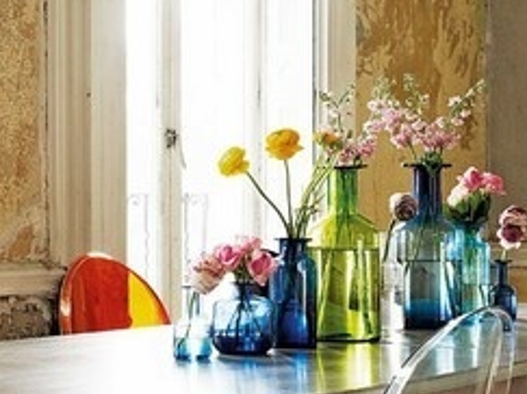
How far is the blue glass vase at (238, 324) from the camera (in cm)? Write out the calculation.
Edges: (242, 281), (242, 356)
Actual size ≈ 14.2 cm
Size in the image = 356 - 281 = 75 px
Focal length ≈ 1790 px
Distance from the camera = focal length × actual size / size in the image = 1790 × 14.2 / 75 = 338.9 cm
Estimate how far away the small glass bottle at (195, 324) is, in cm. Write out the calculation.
Edges: (191, 286), (191, 362)
Actual size ≈ 14.1 cm
Size in the image = 362 - 286 = 76 px
Distance from the camera = focal length × actual size / size in the image = 1790 × 14.1 / 76 = 332.1 cm
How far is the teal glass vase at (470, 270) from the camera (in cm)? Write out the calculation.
Edges: (464, 223), (467, 313)
Actual size ≈ 19.9 cm
Size in the image = √((467 - 464)² + (313 - 223)²) = 90 px
Distance from the camera = focal length × actual size / size in the image = 1790 × 19.9 / 90 = 395.8 cm
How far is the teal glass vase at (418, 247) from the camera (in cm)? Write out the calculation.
Edges: (417, 163), (423, 331)
Actual size ≈ 37.1 cm
Size in the image = √((423 - 417)² + (331 - 163)²) = 168 px
Distance from the camera = focal length × actual size / size in the image = 1790 × 37.1 / 168 = 395.3 cm
